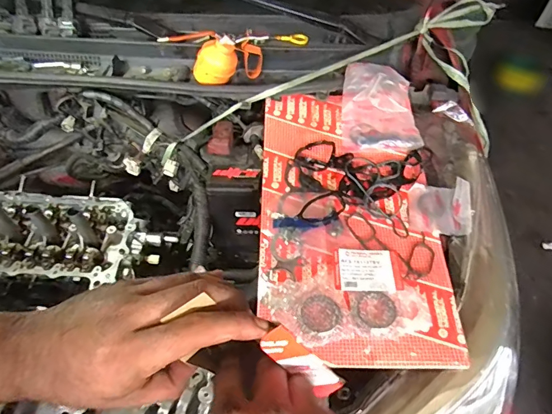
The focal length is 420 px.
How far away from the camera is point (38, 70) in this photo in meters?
0.884

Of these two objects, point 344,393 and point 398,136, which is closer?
point 344,393

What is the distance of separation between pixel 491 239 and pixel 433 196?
115 mm

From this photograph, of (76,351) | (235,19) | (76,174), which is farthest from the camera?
(76,174)

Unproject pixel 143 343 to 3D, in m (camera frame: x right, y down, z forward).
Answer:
(-0.076, 0.078, 0.240)

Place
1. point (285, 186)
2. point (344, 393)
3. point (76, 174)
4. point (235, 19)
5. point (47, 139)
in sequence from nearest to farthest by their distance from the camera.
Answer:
1. point (344, 393)
2. point (285, 186)
3. point (235, 19)
4. point (47, 139)
5. point (76, 174)

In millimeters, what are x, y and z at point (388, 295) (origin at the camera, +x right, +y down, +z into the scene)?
(164, 128, 614)

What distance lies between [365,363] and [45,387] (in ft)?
1.396

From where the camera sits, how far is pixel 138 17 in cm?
86.7

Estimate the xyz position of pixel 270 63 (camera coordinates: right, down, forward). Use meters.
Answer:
(-0.012, -0.298, 0.873)

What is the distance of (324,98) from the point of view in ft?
2.780

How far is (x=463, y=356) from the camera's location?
0.571 metres

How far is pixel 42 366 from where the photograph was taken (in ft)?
0.815

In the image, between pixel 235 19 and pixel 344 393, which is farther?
pixel 235 19

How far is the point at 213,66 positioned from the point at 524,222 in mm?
2074

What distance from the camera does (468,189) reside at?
722 mm

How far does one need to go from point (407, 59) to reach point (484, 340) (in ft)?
2.284

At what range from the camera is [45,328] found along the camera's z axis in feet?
0.852

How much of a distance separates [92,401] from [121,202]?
29.63 inches

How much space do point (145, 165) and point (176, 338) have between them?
1.032 meters

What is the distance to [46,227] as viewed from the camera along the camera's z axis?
91.3cm

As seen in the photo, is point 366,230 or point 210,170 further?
point 210,170

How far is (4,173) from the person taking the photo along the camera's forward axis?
1.212 metres
